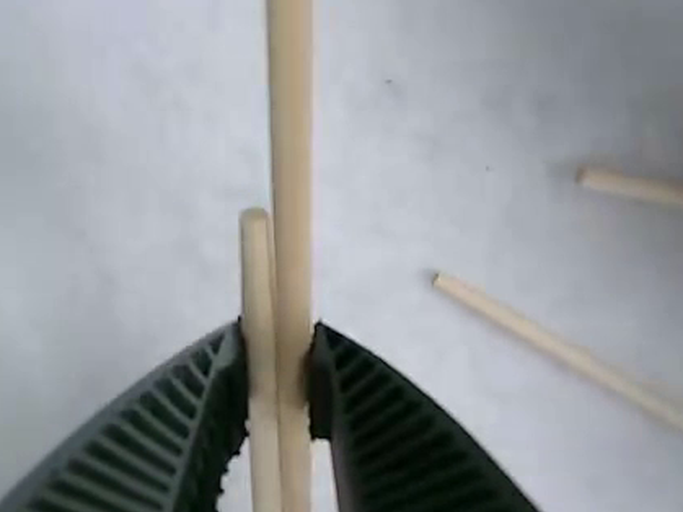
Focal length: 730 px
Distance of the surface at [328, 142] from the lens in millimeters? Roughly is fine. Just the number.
198
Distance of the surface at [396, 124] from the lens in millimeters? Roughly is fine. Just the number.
195
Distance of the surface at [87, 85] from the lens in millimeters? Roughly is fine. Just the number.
192
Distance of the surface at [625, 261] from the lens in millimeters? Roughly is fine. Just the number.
210
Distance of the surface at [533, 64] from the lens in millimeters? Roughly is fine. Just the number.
188
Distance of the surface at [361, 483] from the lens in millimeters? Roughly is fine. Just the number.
96
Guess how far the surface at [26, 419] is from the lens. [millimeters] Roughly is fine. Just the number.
236
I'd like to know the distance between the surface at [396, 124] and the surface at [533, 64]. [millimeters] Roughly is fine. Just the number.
38
